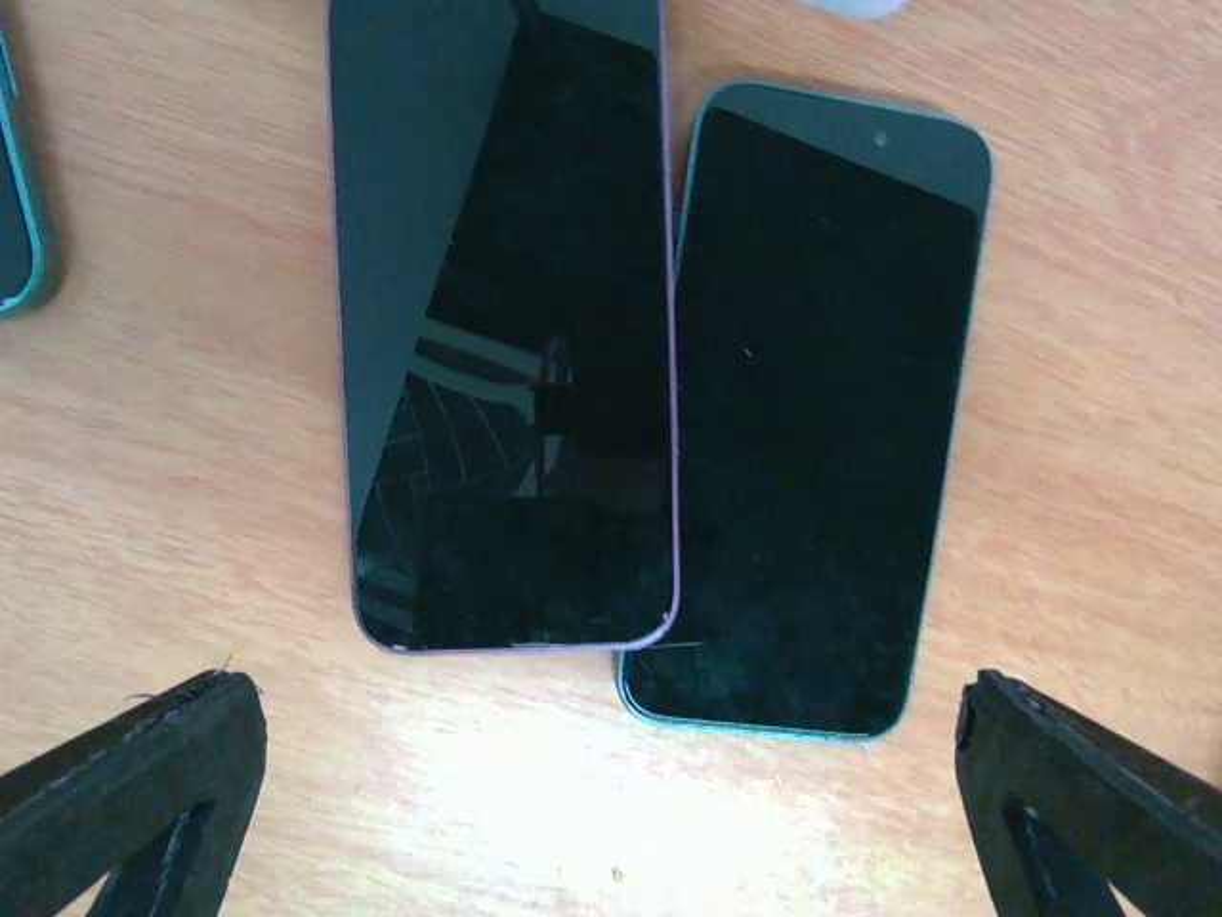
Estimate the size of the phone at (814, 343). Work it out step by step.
True size ≈ 14.5 cm
Edges: (761, 730), (849, 100)
Apparent size = √((849 - 761)² + (730 - 100)²) = 636 px
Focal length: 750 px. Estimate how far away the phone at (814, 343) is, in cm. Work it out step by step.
Depth = focal length × true size / apparent size = 750 × 14.5 / 636 = 17.1 cm
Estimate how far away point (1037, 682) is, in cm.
19.1
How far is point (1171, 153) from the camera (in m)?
0.188
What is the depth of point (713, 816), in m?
0.181
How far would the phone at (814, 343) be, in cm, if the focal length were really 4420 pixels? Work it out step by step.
Depth = focal length × true size / apparent size = 4420 × 14.5 / 636 = 100.8 cm
